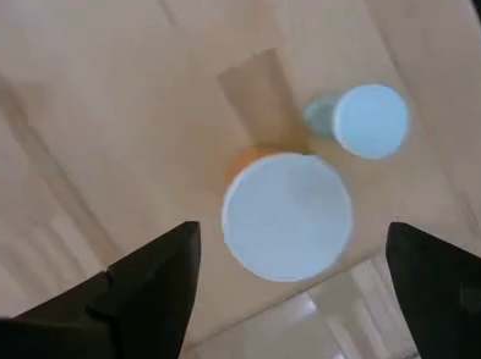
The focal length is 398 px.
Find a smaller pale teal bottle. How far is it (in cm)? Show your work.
Pixel: (367, 121)
Opposite edges: (356, 87), (356, 155)
Size in pixels = 155 − 87 = 68 px
Real size ≈ 2.4 cm
Distance from the camera = focal length × real size ÷ size in pixels = 398 × 2.4 ÷ 68 = 14.0 cm
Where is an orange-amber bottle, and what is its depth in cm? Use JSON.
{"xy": [285, 216], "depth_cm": 13.4}
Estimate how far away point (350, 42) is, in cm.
19.3
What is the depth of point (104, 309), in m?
0.060
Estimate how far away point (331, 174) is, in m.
0.136
